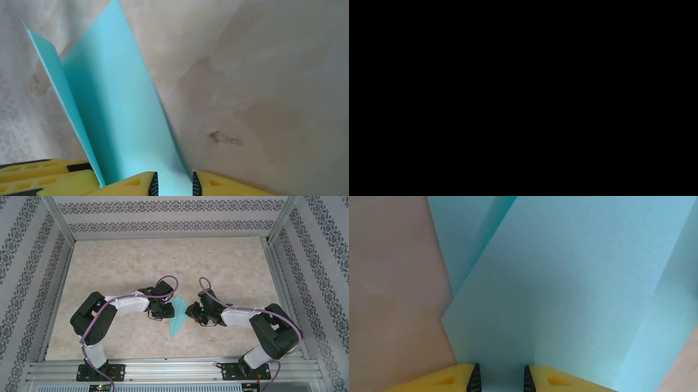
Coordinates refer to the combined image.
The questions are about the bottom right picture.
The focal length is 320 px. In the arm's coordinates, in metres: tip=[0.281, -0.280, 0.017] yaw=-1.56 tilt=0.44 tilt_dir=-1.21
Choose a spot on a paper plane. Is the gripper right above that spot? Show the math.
Paper plane: at (595, 252)
Spot straight below the gripper: (498, 374)
Error right in the image ≈ 0.030 m
Error up in the image ≈ 0.036 m
Image right, in the arm's axes = (cos(yaw), sin(yaw)) = (cos(-1.56), sin(-1.56)) = (0.011, -1.000)
Image up, in the arm's axes = (-sin(yaw), cos(yaw)) = (1.000, 0.011)
Move = error right × image right + error up × image up = 0.030 × (0.011, -1.000) + 0.036 × (1.000, 0.011) = (0.036, -0.030) m
Target = tip + move = (0.281, -0.280) + (0.036, -0.030) = (0.317, -0.310) m
Distance to move = √(0.036² + (-0.030)²) = 0.047 m
Lined up (within 0.02 m)? 0.047 ≥ 0.02, so no
